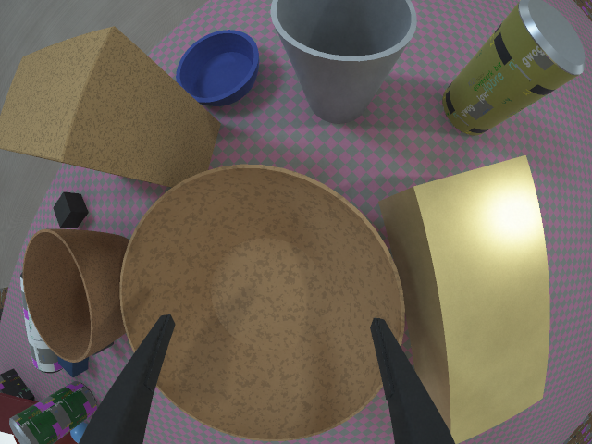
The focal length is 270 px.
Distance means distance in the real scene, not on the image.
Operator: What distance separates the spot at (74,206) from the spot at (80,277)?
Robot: 7.8 centimetres.
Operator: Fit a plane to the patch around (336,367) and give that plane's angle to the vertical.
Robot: 36°.
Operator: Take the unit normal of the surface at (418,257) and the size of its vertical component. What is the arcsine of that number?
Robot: 0°.
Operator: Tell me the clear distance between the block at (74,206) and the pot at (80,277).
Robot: 3.3 centimetres.
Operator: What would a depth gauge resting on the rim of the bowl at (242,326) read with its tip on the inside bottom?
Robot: 6.8 centimetres.
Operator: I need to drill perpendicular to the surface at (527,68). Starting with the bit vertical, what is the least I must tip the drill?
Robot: 90°.
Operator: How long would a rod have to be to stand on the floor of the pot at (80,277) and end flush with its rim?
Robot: 8.1 centimetres.
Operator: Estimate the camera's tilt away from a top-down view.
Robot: 6°.
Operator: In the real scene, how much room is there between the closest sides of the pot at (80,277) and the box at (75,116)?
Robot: 5.2 centimetres.
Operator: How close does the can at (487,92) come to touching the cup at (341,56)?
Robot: 5.7 centimetres.
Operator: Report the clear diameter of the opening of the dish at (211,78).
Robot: 7.0 centimetres.
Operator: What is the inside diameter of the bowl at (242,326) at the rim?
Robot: 18.5 centimetres.
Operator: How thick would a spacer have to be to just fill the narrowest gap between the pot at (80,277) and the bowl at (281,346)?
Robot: 1.3 centimetres.
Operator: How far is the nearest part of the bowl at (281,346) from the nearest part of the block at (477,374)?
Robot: 1.4 centimetres.
